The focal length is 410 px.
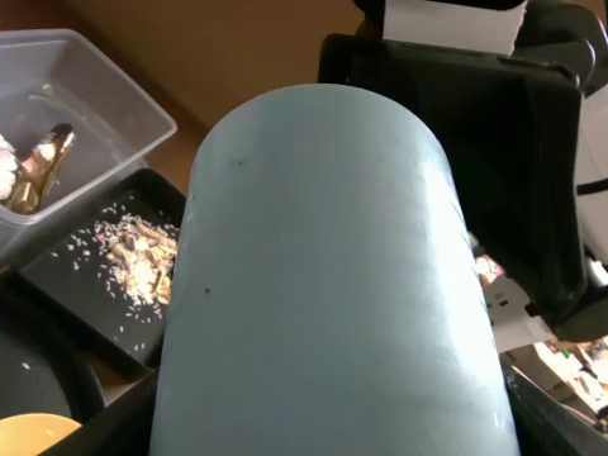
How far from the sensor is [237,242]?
7.1 centimetres

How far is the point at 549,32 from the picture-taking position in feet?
0.67

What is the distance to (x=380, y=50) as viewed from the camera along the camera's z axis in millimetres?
148

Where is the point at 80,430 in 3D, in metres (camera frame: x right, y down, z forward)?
(-0.039, 0.036, 0.075)

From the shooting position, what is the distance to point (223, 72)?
85.4cm

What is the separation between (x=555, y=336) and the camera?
36.5 centimetres

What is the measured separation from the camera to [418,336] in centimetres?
6.2

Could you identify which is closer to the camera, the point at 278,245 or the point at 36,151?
the point at 278,245

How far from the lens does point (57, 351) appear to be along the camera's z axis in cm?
40.6

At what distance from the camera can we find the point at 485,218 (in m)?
0.16

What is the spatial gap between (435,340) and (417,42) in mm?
131

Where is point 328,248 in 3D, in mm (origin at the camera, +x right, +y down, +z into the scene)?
(4, 3, 68)

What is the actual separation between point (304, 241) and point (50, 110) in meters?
0.66

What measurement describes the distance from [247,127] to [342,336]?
50 millimetres

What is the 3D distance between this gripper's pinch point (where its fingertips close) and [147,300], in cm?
47.8

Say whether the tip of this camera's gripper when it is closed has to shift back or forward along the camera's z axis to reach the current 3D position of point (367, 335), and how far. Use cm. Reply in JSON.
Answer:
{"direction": "back", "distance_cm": 3.5}

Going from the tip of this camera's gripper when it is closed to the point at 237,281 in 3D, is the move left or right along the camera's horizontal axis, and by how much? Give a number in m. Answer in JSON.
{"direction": "left", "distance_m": 0.017}

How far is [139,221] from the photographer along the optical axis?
0.60 metres

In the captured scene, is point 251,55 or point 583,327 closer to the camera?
point 583,327

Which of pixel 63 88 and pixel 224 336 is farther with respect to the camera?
pixel 63 88

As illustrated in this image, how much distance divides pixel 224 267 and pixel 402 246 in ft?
0.10

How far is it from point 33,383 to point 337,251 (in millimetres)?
422

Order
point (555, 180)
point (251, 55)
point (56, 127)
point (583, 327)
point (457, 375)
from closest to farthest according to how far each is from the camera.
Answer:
1. point (457, 375)
2. point (555, 180)
3. point (583, 327)
4. point (56, 127)
5. point (251, 55)

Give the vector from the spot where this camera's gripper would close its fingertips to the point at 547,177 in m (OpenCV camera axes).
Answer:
(0.070, -0.050, 0.028)

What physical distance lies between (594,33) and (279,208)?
0.23 meters

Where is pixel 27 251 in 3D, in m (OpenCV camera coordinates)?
(-0.284, 0.024, 0.444)

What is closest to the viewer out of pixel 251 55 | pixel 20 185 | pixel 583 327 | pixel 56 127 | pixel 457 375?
pixel 457 375
